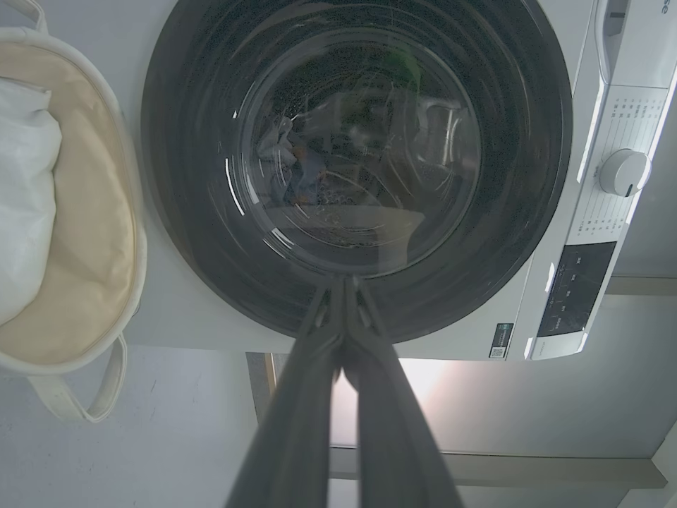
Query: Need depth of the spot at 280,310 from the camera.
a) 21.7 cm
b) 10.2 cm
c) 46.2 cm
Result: c)
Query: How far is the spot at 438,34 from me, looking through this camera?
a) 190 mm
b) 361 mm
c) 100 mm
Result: b)
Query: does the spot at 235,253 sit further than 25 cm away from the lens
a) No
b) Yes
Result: b)
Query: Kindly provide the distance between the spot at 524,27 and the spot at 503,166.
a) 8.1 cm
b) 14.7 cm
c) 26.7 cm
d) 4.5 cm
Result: b)
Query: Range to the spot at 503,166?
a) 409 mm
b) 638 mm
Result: a)
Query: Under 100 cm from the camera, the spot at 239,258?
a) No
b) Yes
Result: b)
